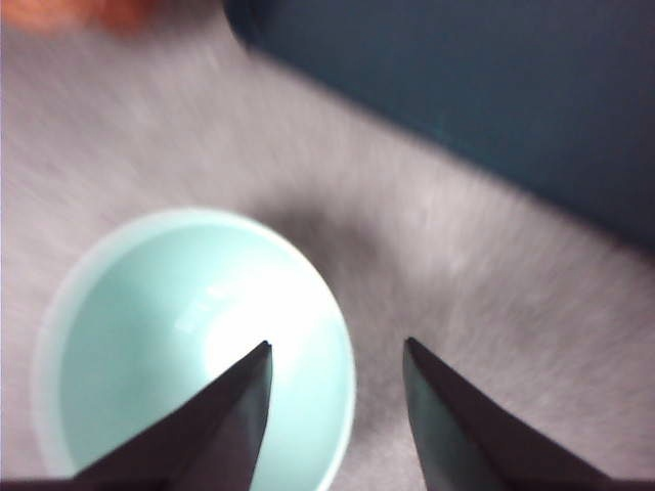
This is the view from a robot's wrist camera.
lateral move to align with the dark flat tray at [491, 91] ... 3in right.
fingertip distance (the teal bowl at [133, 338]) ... 5in.
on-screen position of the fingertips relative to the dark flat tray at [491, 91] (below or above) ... Below.
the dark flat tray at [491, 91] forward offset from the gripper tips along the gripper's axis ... 4in.
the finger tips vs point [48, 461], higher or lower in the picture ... Higher.
